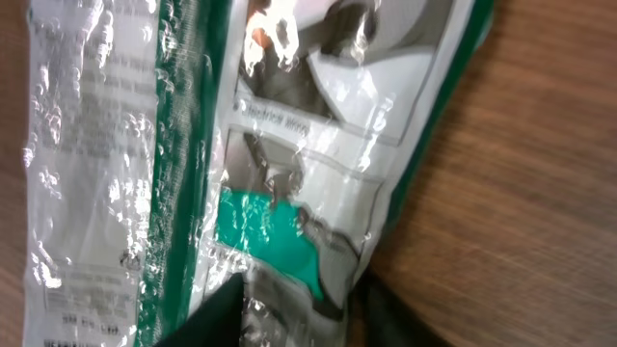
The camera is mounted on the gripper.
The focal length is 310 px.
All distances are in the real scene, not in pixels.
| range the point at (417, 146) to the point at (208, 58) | 5.7cm |
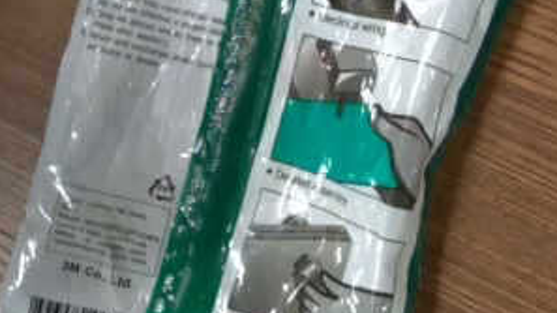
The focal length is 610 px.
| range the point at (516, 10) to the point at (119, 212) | 13.2cm |
